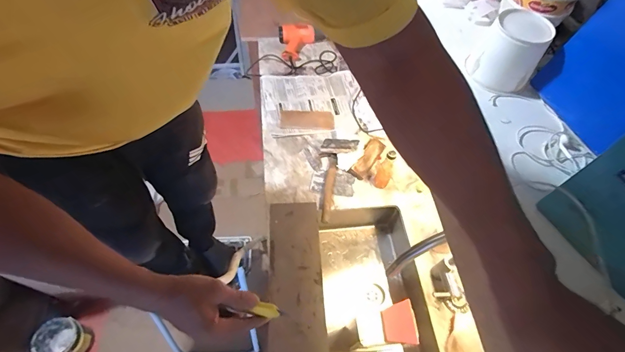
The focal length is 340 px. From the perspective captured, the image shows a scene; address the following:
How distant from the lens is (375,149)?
1247 mm

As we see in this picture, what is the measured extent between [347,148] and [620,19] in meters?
0.84

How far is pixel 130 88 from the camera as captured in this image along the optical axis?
0.43 metres

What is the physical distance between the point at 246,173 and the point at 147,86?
176.2 cm

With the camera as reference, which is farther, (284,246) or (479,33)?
(284,246)

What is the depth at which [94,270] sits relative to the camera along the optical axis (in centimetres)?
36.1

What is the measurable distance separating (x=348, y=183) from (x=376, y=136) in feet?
0.74

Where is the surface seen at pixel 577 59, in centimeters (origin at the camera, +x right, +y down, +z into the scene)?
(35.0, -15.5, 44.4)

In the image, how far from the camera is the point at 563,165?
0.41 metres

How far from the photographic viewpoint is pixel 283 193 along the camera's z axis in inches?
45.22

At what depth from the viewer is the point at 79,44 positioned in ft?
1.10

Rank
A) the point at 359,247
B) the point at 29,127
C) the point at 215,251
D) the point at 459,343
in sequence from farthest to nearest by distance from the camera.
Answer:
the point at 359,247, the point at 215,251, the point at 459,343, the point at 29,127

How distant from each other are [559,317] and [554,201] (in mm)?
129

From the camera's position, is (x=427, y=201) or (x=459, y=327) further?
(x=427, y=201)

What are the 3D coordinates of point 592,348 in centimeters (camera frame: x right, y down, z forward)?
(21.3, 13.1, 25.5)

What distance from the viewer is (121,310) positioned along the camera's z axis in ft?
5.46

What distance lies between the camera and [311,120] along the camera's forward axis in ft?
4.36

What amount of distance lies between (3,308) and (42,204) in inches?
63.78

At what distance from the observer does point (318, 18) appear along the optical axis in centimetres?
27.2

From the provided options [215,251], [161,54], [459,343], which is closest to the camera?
[161,54]

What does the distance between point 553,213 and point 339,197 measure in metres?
0.81

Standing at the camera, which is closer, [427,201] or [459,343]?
[459,343]

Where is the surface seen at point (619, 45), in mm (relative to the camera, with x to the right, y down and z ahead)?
(361, -153, 394)
